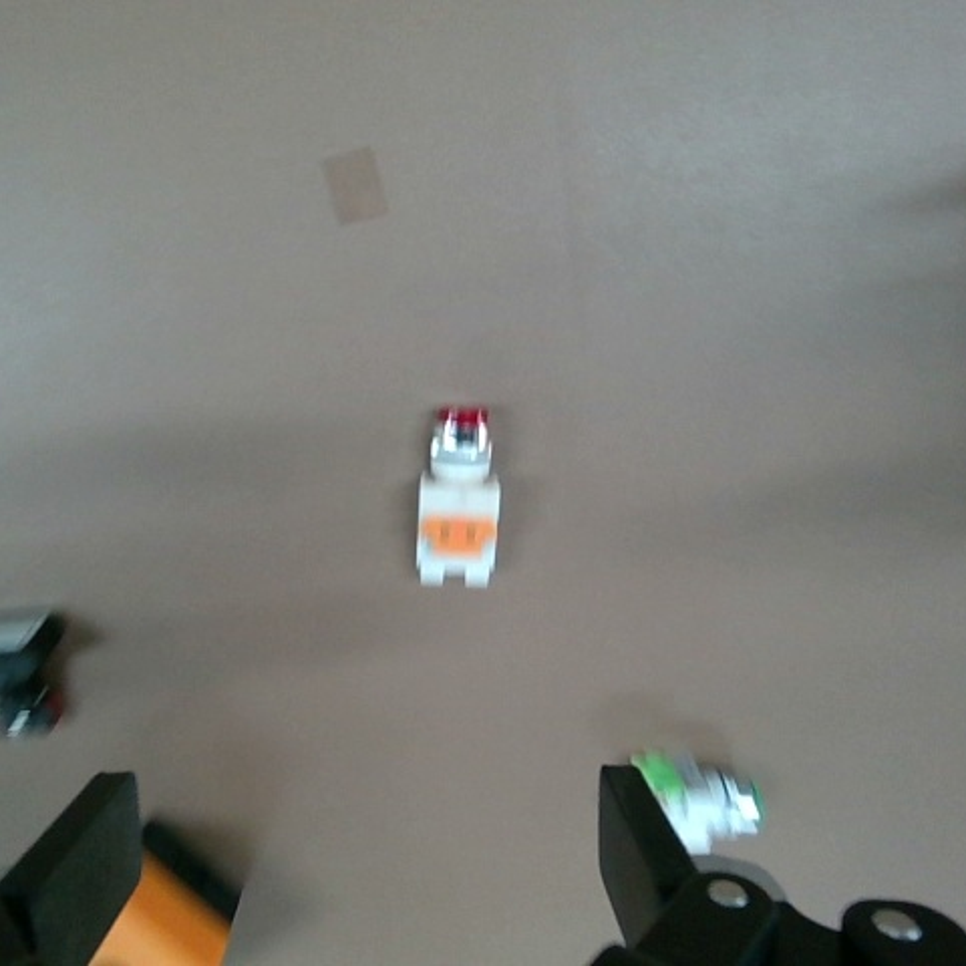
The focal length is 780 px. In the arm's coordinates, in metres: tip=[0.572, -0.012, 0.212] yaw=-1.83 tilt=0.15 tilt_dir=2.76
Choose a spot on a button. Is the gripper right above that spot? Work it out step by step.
Button: pixel (457, 514)
Spot straight below the gripper: (409, 508)
Offset right in the picture ≈ 0.023 m
Offset up in the picture ≈ 0.004 m
Picture right, in the arm's axes = (cos(yaw), sin(yaw)) = (cos(-1.83), sin(-1.83)) = (-0.256, -0.967)
Picture up, in the arm's axes = (-sin(yaw), cos(yaw)) = (0.967, -0.256)
Move = offset right · picture right + offset up · picture up = 0.023 · (-0.256, -0.967) + 0.004 · (0.967, -0.256) = (-0.002, -0.023) m
New position = tip + move = (0.572, -0.012) + (-0.002, -0.023) = (0.570, -0.035) m
Length of the move = √((-0.002)² + (-0.023)²) = 0.023 m
Lined up (within 0.02 m)? 0.023 ≥ 0.02, so no
